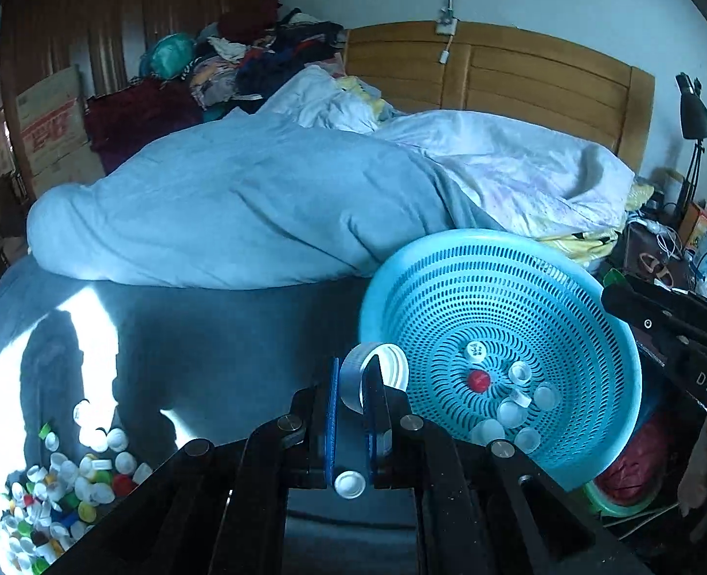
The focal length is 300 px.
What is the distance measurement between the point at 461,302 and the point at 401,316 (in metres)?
0.125

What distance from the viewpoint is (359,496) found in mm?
261

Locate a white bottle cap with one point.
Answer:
(394, 364)

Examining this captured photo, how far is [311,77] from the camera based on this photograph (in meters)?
1.084

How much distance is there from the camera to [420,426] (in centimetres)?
7.7

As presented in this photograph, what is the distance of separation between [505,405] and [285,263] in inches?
15.73

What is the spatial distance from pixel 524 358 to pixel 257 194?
0.569 meters

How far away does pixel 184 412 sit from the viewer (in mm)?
327

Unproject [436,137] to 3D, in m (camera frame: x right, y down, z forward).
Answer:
(0.217, -0.391, 0.694)

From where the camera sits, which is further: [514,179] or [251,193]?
[251,193]

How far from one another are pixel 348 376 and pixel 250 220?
0.506 m

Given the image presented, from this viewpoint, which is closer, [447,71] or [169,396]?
[169,396]

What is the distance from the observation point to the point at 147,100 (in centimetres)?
101.5

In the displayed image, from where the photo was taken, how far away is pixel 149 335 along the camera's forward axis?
0.422 metres

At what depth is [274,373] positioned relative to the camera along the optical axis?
384 mm

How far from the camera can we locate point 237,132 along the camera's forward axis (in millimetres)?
933

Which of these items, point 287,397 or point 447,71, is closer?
point 287,397

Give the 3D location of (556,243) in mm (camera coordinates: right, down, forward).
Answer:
(393, -85, 482)
